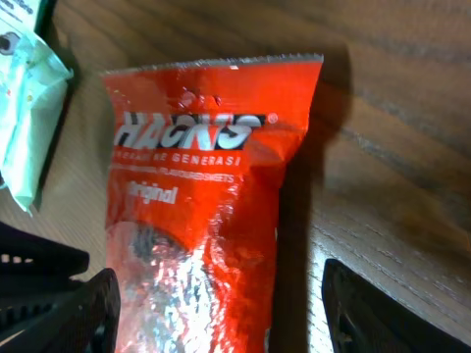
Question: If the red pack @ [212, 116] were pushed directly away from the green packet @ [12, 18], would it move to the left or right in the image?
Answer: Right.

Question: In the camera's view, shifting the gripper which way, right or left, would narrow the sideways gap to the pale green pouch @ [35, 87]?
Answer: Left.

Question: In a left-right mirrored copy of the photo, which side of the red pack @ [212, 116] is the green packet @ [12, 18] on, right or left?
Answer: Right.

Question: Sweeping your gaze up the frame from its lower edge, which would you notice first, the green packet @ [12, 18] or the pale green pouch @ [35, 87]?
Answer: The pale green pouch.

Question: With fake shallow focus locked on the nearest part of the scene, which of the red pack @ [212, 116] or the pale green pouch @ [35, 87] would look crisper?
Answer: The red pack.

